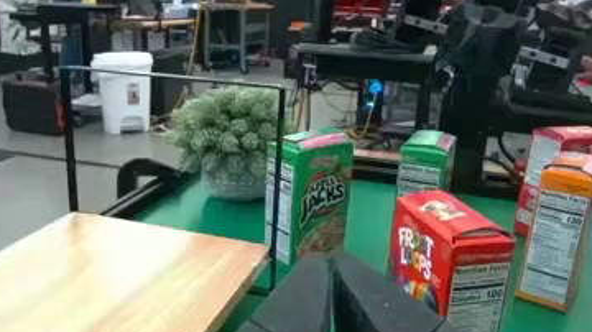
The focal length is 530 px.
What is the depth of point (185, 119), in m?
0.613
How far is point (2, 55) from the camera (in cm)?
568.0
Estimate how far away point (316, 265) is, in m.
0.097
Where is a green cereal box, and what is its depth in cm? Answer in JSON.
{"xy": [426, 166], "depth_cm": 48.6}
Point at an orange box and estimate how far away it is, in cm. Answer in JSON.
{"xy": [576, 171], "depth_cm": 41.5}
